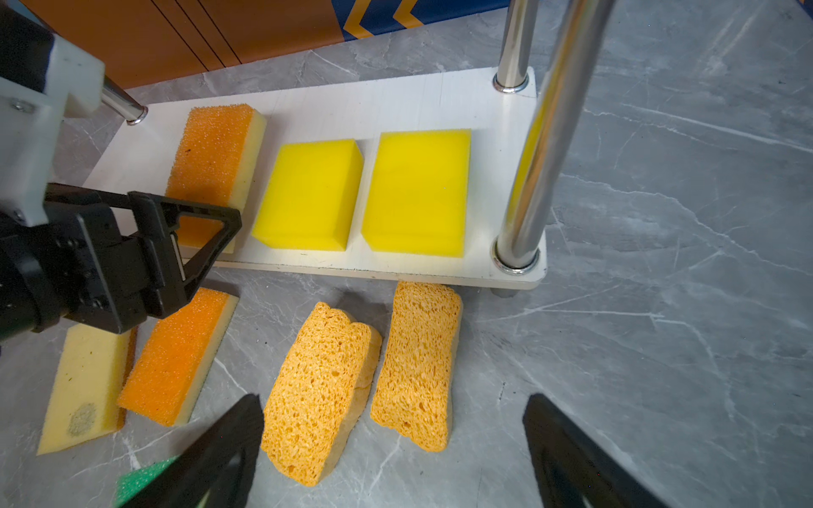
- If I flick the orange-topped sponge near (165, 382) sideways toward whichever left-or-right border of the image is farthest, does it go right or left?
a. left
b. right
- b
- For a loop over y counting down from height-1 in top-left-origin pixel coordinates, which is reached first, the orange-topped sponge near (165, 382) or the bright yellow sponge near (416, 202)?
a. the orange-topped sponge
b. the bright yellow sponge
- a
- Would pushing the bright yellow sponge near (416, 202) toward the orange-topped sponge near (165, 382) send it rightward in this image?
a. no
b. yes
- a
